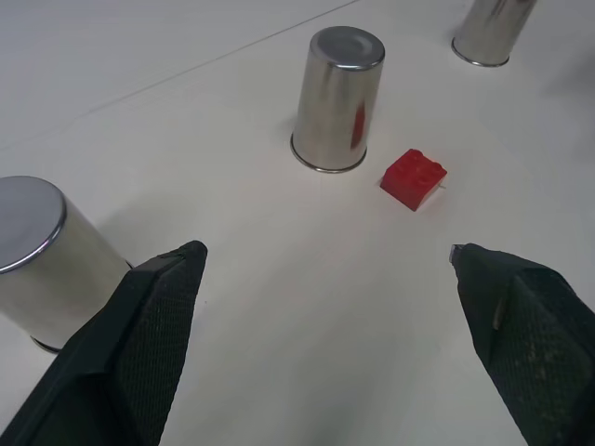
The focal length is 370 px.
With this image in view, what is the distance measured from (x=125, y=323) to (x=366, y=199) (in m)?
0.206

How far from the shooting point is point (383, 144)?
0.279m

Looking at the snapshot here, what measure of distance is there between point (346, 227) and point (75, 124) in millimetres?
211

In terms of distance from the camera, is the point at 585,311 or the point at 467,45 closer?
the point at 585,311

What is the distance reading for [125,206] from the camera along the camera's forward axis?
23.1 cm

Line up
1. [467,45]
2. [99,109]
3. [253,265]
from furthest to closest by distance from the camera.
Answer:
[467,45], [99,109], [253,265]

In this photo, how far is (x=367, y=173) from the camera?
0.862ft

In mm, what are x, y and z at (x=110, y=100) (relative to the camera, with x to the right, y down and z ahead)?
(-146, -97, 284)

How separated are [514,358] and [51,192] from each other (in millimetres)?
160

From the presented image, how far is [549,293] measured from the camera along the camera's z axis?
0.067 m

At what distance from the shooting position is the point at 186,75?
0.308 meters

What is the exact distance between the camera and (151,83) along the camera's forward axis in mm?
300

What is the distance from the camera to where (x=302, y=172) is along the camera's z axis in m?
0.260

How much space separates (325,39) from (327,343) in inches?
6.85

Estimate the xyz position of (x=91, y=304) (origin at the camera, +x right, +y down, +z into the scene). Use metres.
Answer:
(-0.095, 0.037, 0.168)

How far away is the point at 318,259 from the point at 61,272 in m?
0.131

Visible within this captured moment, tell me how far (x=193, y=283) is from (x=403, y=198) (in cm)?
18.5

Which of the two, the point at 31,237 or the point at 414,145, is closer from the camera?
the point at 31,237

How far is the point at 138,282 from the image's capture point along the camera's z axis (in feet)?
0.235

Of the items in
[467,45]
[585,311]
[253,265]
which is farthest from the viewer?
[467,45]

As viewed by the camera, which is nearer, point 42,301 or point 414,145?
point 42,301

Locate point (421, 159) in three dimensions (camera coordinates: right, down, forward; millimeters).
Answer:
(84, -44, 249)

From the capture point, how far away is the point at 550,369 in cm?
6.2
